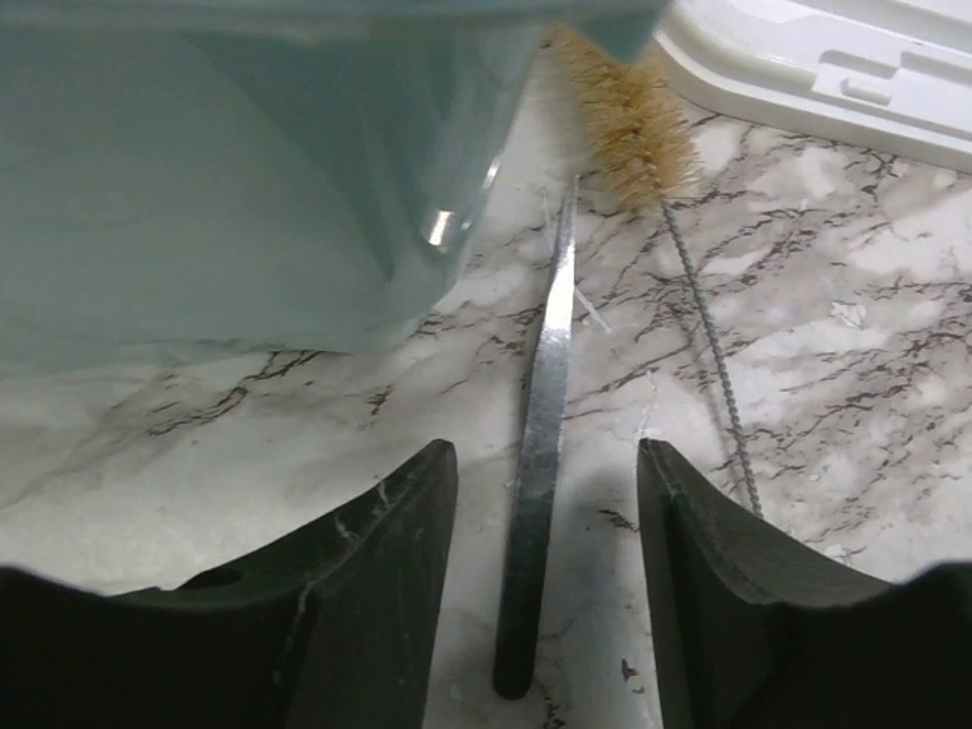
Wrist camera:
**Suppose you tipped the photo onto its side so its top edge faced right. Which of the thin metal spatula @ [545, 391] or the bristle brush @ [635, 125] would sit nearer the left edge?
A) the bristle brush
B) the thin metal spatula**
B

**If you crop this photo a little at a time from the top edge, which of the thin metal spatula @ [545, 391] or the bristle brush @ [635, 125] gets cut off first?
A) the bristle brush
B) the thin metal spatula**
A

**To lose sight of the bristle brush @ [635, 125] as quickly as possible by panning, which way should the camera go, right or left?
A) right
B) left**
B

